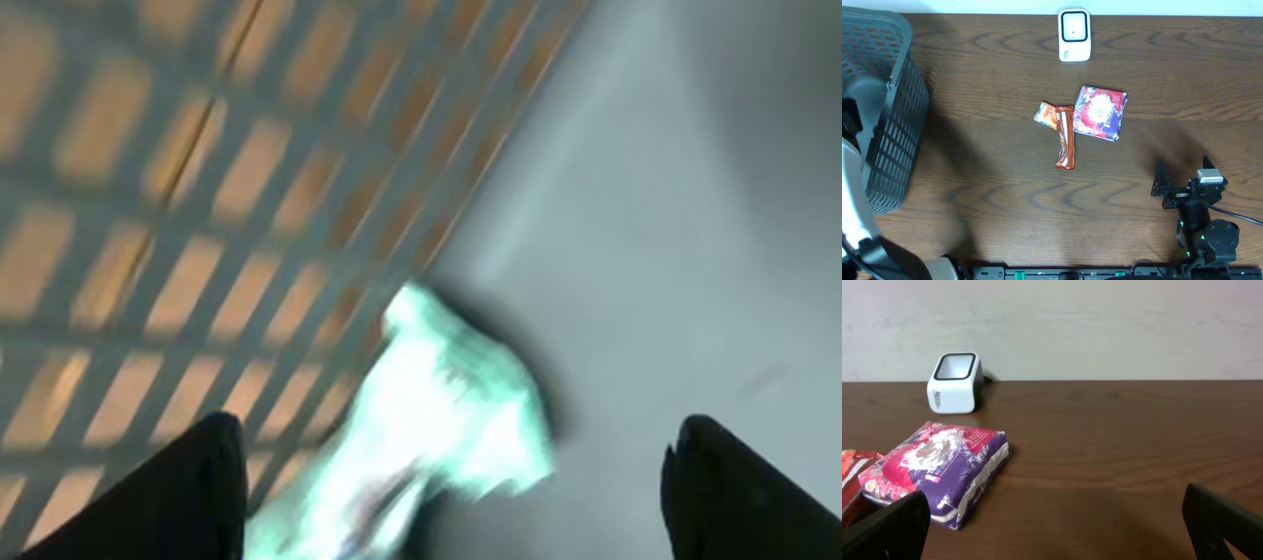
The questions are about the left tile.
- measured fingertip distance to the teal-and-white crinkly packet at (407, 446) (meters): 0.187
